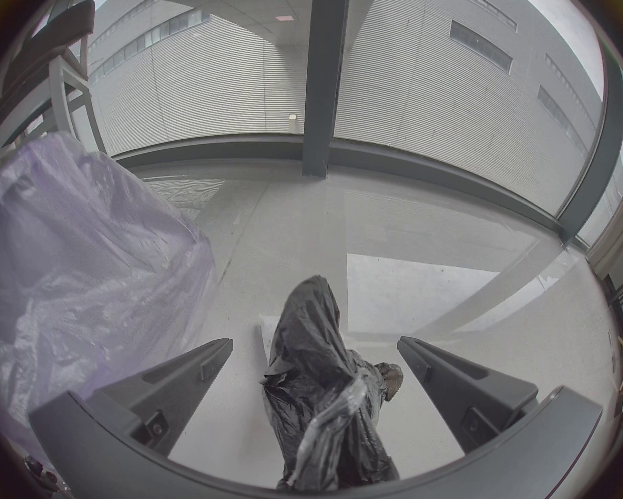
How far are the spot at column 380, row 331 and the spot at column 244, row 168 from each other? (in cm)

50.7

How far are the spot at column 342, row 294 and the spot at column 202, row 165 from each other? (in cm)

57.7

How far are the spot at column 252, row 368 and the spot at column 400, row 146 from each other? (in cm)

65.8

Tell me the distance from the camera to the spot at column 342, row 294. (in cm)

23.4

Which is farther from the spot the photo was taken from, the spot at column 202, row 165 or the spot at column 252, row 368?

spot at column 202, row 165

